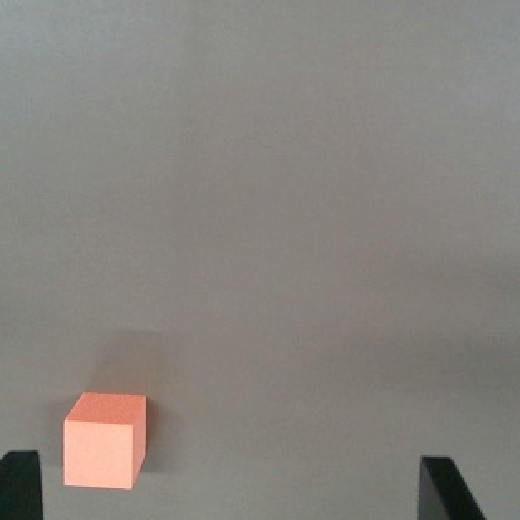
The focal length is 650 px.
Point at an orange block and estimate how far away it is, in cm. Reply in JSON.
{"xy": [105, 422], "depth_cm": 55.9}
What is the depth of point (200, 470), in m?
0.629
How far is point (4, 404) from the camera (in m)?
0.613
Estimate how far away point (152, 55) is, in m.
0.548
